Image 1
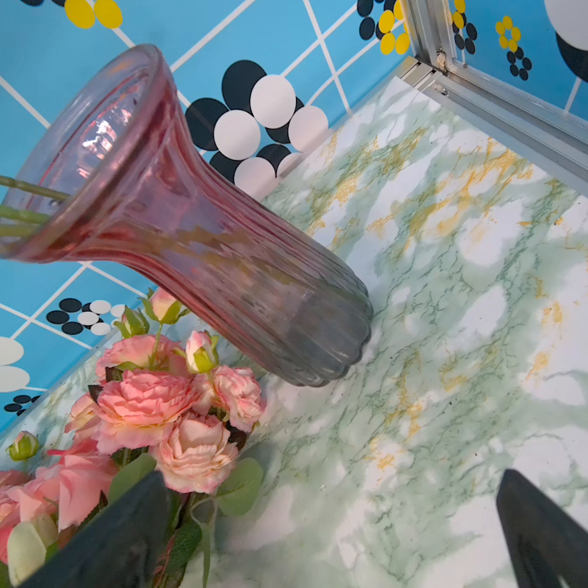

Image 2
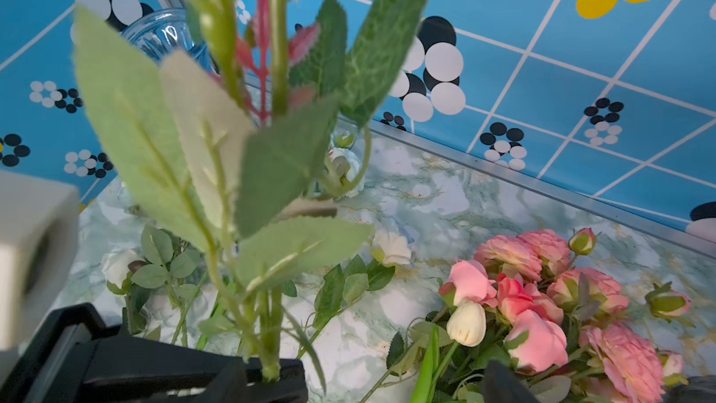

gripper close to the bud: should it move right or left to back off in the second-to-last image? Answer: Right
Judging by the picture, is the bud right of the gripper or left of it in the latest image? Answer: Right
